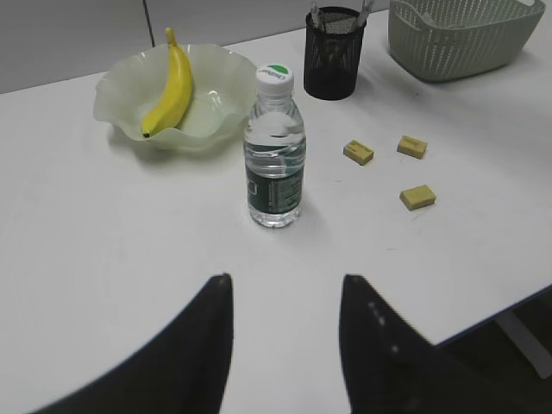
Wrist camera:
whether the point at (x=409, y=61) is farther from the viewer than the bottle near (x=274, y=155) Yes
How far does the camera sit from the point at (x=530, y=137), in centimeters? 55.5 centimeters.
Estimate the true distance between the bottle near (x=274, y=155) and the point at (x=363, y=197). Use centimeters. roughly 15.1 centimeters
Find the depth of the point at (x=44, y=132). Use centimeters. About 55.9 centimeters.
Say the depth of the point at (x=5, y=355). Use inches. 14.0 inches or so.
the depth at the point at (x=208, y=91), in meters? That's 0.615 meters.
